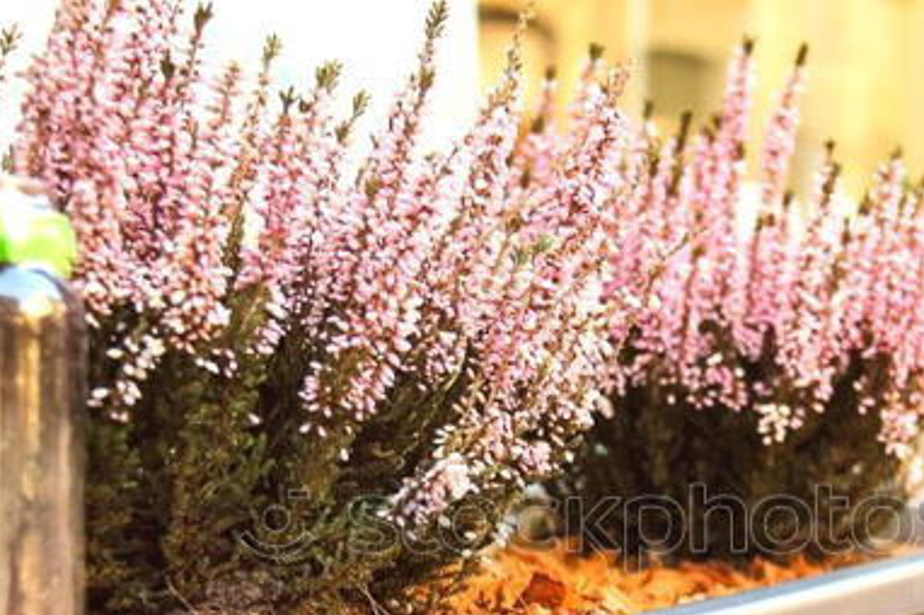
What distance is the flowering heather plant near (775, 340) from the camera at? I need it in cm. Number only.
158.1

